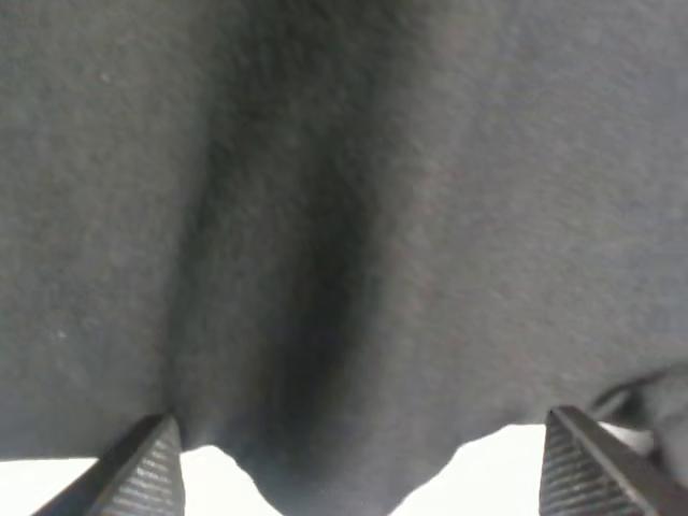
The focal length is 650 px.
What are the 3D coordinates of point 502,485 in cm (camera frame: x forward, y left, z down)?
(14.6, -3.6, 5.0)

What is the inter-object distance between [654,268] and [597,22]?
0.163 feet

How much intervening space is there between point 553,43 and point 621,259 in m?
0.044

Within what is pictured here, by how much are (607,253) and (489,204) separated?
2.6 centimetres

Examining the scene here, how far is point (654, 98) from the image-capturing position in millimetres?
101

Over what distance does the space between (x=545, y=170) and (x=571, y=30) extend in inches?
0.87

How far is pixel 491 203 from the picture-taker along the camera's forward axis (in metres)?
0.108

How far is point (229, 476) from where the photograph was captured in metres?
0.133

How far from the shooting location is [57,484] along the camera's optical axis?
0.414ft

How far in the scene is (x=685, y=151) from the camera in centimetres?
10.7

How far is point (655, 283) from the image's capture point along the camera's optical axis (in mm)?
123

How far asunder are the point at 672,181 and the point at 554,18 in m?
0.037

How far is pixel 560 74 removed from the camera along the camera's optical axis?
98 mm

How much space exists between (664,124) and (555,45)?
0.079 feet

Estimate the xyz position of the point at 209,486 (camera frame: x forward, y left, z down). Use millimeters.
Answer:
(133, 27, 46)

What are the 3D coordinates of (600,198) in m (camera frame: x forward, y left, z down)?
(0.110, -0.044, -0.011)

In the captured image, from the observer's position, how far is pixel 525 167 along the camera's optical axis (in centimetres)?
10.6

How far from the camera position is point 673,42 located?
0.317 feet
